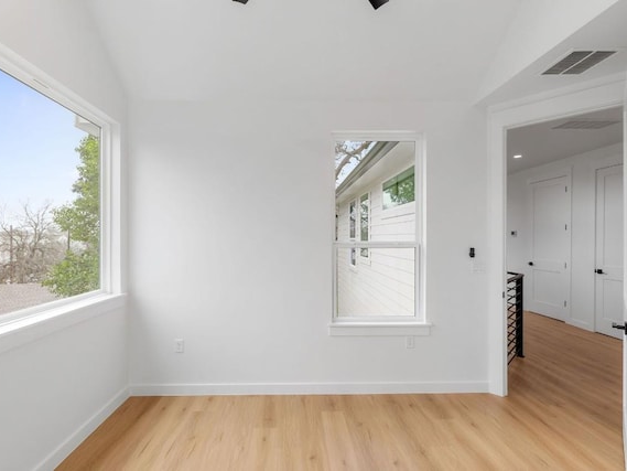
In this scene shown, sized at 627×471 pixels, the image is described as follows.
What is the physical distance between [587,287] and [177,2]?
20.7 ft

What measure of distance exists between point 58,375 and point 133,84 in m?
2.27

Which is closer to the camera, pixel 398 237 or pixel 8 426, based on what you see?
pixel 8 426

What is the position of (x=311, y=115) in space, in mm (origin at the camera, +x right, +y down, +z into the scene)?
(-24, -1067, 2921)

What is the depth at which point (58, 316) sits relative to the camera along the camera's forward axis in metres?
1.95

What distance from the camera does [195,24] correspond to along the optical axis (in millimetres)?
2396

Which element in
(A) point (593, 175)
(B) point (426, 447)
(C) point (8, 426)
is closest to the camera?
(C) point (8, 426)

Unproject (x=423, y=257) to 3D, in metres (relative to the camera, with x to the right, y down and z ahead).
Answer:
(0.99, 0.20, 3.01)

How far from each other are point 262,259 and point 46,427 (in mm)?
1770

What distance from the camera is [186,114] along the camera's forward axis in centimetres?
285

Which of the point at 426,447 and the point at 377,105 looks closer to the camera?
the point at 426,447

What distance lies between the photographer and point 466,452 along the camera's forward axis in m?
2.17

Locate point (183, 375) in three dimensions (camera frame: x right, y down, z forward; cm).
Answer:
(-115, 123, 285)

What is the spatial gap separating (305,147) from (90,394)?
8.29 ft

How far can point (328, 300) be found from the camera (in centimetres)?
293

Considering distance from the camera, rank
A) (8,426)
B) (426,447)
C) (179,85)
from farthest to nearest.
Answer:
(179,85)
(426,447)
(8,426)

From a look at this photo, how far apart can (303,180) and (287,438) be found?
6.55 ft

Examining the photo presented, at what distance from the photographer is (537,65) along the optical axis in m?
2.31

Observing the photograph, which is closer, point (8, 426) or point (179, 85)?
point (8, 426)

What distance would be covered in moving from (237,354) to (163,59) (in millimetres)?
2537

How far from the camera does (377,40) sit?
255 centimetres

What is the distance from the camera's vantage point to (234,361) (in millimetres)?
2877

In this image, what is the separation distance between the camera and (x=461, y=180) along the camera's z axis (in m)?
2.98
